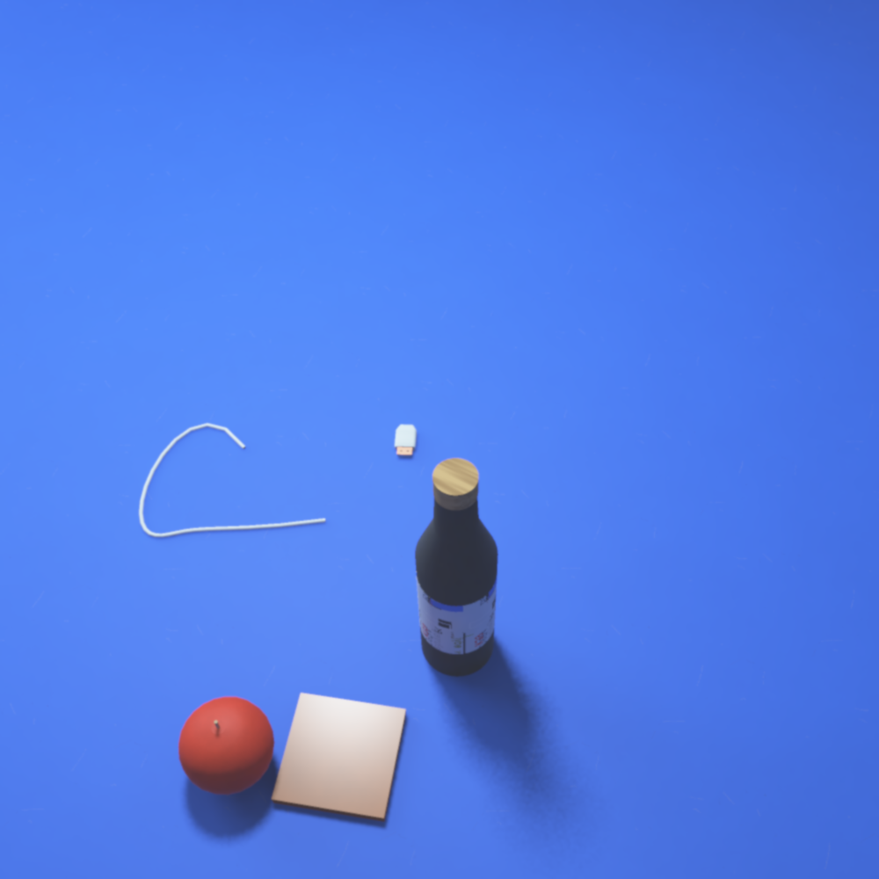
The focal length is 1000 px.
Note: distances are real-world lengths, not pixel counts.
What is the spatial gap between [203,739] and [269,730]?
0.05 metres

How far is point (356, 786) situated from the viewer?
745 millimetres

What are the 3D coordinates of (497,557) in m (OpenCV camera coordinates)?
(0.041, 0.084, 0.714)

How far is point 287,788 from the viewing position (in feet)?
2.44

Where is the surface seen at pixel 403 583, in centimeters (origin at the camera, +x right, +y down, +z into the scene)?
(-3.1, 12.4, 86.3)

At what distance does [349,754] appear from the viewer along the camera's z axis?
76.0 centimetres

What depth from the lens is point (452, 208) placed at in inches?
46.44

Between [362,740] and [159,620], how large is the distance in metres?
0.21

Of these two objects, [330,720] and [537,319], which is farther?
[537,319]

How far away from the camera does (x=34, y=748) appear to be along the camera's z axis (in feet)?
2.55

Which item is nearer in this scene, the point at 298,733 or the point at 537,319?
the point at 298,733

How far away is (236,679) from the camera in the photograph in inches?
31.88

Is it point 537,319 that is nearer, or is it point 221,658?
point 221,658

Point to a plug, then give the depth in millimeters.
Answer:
(405,440), 952 millimeters

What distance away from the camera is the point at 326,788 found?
29.31 inches

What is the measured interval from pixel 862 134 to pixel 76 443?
100.7 centimetres

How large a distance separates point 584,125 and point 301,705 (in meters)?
0.84

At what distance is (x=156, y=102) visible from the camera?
1331 mm
